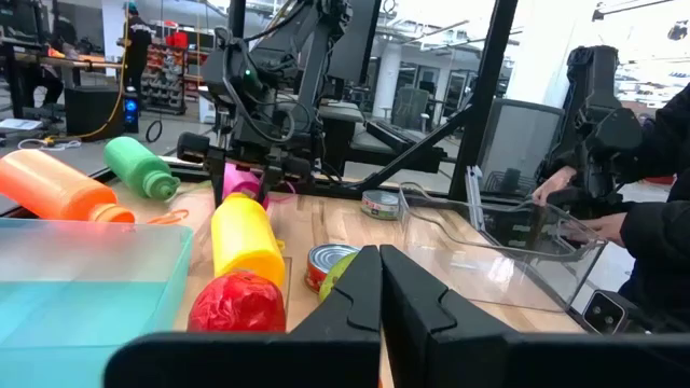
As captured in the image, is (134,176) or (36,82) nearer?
(134,176)

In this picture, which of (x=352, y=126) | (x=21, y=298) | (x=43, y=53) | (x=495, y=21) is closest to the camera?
(x=21, y=298)

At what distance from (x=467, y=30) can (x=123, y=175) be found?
4.658 meters

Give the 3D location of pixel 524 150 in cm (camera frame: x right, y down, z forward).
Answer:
(104.5, -28.2, 205.8)

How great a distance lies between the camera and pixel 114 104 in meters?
3.634

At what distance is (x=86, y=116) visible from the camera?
356.4cm

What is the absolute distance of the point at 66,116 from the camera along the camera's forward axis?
349.9 centimetres

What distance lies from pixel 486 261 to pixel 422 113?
13.211 ft

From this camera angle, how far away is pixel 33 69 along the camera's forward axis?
3.596 metres

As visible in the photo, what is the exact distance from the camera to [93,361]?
10.94 inches

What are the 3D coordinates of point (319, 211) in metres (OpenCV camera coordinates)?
(-0.055, 0.027, 0.673)

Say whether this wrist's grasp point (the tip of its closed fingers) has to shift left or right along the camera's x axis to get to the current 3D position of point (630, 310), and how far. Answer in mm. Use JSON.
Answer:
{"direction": "right", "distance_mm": 301}

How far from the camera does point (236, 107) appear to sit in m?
0.487

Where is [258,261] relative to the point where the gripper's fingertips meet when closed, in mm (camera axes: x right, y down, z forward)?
(-102, 46, 248)

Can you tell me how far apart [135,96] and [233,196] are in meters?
4.176

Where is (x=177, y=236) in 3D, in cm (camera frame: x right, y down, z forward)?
(-18.6, 4.2, 37.9)

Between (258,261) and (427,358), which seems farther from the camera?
(258,261)

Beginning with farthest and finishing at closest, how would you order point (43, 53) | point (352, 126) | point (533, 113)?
point (43, 53)
point (533, 113)
point (352, 126)

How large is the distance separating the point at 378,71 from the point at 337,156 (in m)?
3.859

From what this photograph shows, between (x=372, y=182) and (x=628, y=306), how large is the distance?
1.656ft

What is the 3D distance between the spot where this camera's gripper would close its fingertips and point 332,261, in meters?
0.328

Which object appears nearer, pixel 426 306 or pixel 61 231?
pixel 426 306

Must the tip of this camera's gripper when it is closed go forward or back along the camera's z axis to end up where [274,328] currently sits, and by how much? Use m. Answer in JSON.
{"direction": "forward", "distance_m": 0.170}

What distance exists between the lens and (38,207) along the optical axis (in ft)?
1.431

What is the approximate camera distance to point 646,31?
386.2 centimetres

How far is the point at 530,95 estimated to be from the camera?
406.2 centimetres

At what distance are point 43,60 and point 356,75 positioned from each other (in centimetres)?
398.5
